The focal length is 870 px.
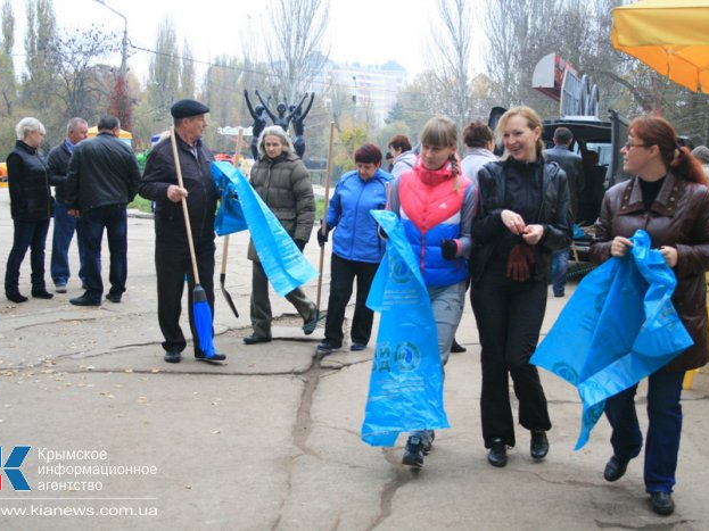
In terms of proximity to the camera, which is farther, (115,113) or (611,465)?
(115,113)

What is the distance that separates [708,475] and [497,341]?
128 cm

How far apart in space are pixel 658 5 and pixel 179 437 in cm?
354

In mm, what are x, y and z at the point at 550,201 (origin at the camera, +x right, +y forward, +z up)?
(995, 4428, 324)

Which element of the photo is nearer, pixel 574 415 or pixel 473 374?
pixel 574 415

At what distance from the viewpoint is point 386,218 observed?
4510 millimetres

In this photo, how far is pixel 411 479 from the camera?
14.3 ft

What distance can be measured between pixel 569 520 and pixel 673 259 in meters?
1.23

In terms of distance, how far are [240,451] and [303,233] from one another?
295 cm

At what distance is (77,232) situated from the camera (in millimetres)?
9483

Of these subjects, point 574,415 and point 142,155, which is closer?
point 574,415

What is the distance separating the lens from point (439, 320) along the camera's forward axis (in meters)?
4.58

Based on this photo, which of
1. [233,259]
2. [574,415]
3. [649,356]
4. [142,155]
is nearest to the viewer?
[649,356]

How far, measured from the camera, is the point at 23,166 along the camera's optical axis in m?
9.14

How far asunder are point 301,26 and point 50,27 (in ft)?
52.8

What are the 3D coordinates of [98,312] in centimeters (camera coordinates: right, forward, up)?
(-257, 879, -47)

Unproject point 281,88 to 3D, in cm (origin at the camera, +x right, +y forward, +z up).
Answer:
(-410, 4914, 999)

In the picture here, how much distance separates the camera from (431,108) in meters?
55.0

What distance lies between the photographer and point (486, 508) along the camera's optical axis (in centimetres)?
396

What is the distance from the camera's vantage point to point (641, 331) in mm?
3734

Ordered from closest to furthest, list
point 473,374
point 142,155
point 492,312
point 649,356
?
point 649,356
point 492,312
point 473,374
point 142,155

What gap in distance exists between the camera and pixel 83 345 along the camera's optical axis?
7265mm

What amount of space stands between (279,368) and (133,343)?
4.80 ft
